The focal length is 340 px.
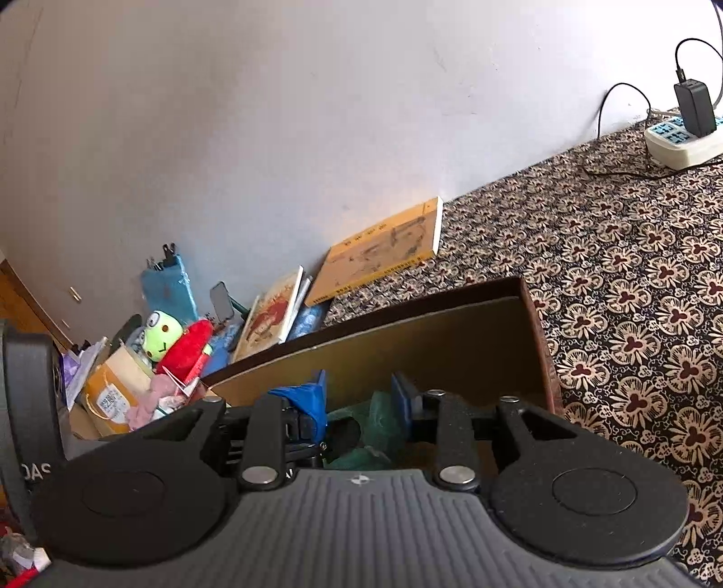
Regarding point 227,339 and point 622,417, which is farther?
point 227,339

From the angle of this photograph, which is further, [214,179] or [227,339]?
[227,339]

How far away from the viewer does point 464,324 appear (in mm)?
194

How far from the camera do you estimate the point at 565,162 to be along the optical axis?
431 mm

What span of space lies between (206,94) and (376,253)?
0.47 m

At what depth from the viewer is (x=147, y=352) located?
0.73 meters

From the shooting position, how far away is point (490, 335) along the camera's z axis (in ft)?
0.62

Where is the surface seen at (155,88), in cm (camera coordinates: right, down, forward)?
(-45.9, -45.5, 53.7)

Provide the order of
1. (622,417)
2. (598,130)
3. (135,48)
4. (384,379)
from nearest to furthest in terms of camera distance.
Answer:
(622,417)
(384,379)
(598,130)
(135,48)

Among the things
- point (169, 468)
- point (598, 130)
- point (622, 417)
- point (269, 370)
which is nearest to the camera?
point (169, 468)

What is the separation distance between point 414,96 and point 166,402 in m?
0.75

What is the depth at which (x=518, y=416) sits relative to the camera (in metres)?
0.08

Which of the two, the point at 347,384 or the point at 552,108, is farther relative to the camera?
the point at 552,108

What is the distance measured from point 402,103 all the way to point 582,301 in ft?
1.38

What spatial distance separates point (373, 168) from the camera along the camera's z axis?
57.8cm

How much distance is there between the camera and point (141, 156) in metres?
0.66

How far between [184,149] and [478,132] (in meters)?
0.61

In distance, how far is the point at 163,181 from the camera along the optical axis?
0.69 m

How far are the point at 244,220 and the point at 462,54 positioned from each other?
55.7 cm

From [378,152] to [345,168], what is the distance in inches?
2.73

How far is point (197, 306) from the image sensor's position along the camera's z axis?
33.67 inches

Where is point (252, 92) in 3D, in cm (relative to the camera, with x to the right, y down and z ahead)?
(-20.5, -37.7, 52.2)

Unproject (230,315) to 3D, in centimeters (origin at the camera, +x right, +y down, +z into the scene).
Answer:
(-29.3, 4.6, 70.6)
